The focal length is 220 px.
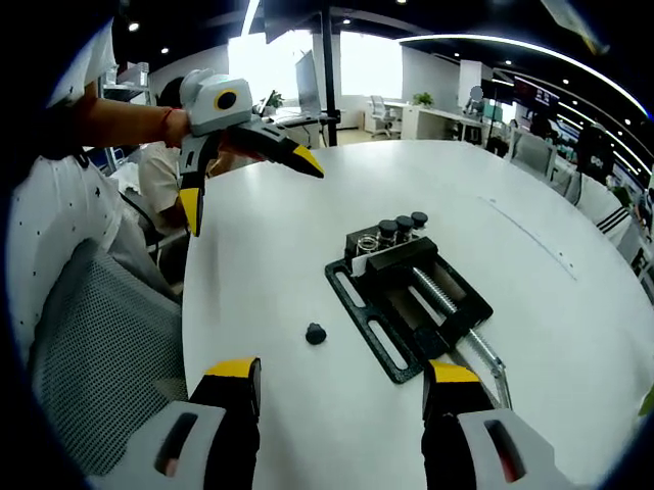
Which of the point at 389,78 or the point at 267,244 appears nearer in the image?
the point at 267,244

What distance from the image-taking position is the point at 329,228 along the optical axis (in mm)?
316

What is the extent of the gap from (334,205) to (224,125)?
0.223 meters

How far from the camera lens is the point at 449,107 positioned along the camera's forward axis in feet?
12.982

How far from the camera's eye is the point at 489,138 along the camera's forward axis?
258.5 centimetres

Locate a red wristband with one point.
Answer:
[167, 121]

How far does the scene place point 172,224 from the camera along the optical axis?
0.677m

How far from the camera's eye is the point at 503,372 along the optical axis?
0.120 meters

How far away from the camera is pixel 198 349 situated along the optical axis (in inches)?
6.97

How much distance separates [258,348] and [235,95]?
0.872 ft

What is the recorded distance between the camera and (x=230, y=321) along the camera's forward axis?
205mm

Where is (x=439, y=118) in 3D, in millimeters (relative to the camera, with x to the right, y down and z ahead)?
(1855, -2552, 2994)

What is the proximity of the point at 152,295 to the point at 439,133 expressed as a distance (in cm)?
441.8

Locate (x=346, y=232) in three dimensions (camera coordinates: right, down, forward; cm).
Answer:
(1.4, -3.9, 30.7)

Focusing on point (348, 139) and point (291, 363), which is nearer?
point (291, 363)

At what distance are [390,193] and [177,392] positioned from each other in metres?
0.452

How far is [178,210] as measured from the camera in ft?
2.136

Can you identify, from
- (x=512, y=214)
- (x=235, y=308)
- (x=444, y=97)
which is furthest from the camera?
(x=444, y=97)
